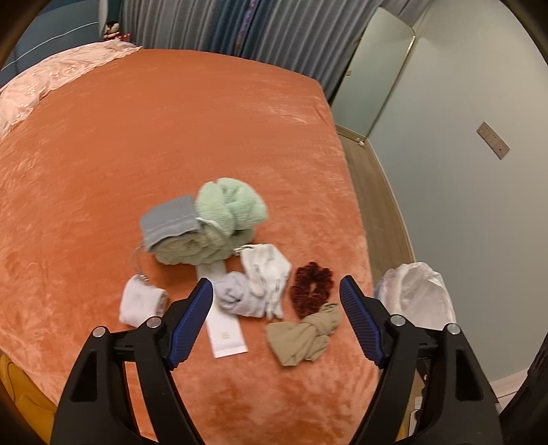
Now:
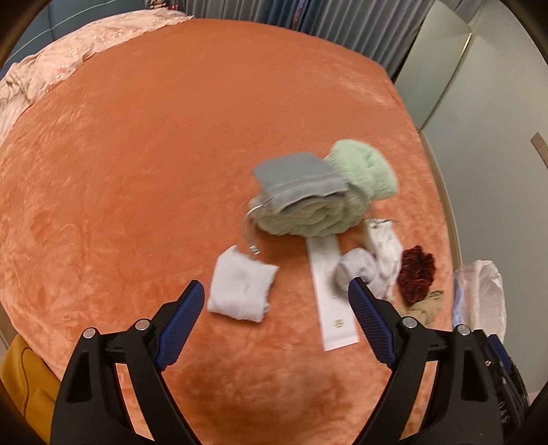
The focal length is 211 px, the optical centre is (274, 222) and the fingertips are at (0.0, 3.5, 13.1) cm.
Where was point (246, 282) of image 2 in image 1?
[141, 302]
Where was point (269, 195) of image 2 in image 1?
[144, 238]
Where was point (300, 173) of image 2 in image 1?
[167, 218]
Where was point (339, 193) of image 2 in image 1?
[192, 232]
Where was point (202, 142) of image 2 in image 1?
[123, 189]
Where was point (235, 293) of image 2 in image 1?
[135, 310]
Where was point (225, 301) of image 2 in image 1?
[129, 315]
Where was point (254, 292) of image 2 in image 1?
[147, 308]
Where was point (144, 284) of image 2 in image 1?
[84, 306]
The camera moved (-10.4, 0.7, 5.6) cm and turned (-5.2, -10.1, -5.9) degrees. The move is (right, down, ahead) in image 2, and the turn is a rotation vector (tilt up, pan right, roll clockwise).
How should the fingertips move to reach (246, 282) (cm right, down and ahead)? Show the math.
Match in image 1: (141, 302)
Lens distortion: too large to triangulate
Depth by eye ≈ 18.0 cm
Right of the camera ≈ -2.5 cm
Down from the camera ≈ 5.4 cm
From the fingertips = (right, down, depth) - fingertips = (-2.5, 5.4, 18.0) - (0.0, 3.5, 13.1) = (-2.5, 1.9, 4.9) cm
Between the fingers? no
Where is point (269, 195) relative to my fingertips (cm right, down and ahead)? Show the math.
Match in image 1: (144, 238)
Lens distortion: too large to triangulate
Depth by eye ≈ 16.8 cm
Right of the camera = (x - centre x) * depth / focal length = (269 - 274) * 16.8 / 211 = -0.4 cm
Down from the camera = (y - centre y) * depth / focal length = (195 - 222) * 16.8 / 211 = -2.1 cm
From the fingertips = (right, down, depth) - fingertips = (-0.4, -2.1, 16.8) - (0.0, 3.5, 13.1) = (-0.4, -5.6, 3.7) cm
Between the fingers? no
